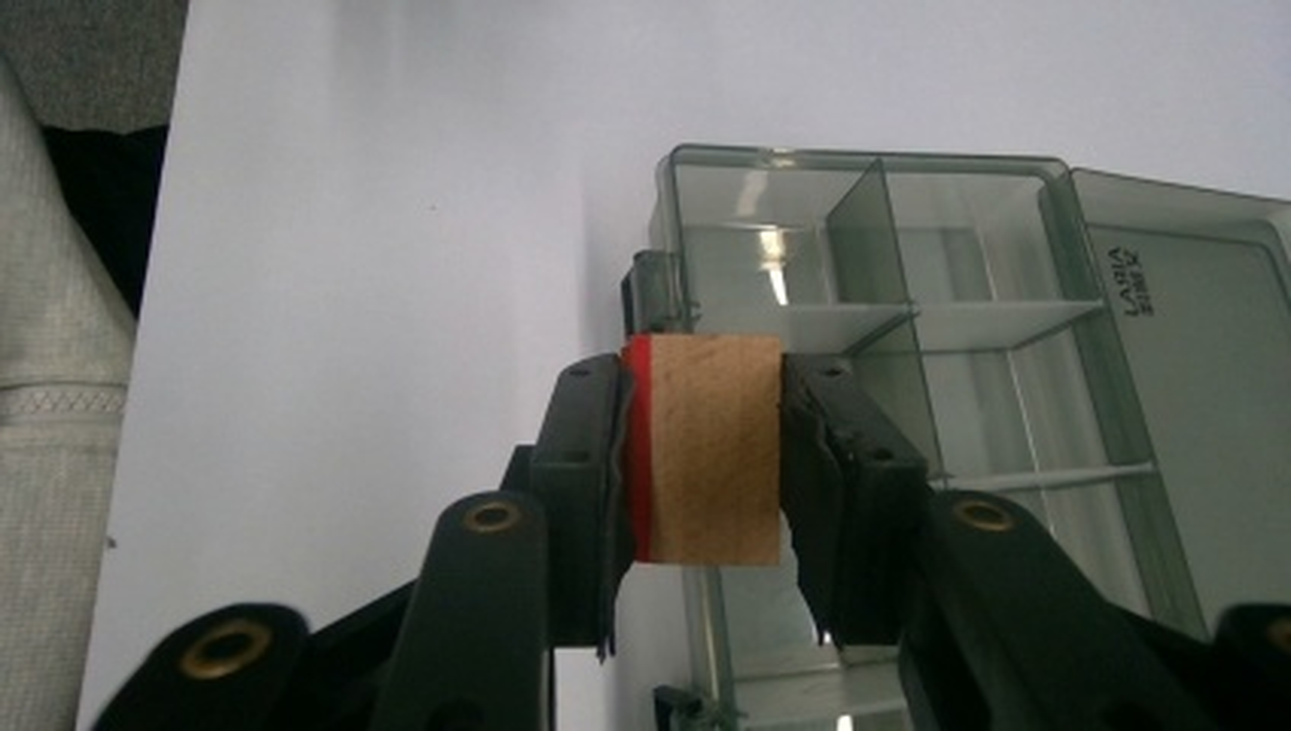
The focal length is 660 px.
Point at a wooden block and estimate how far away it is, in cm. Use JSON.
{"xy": [710, 394], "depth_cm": 8.6}
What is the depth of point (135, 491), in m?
0.172
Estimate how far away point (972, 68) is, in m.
0.268
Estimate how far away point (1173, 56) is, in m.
0.292
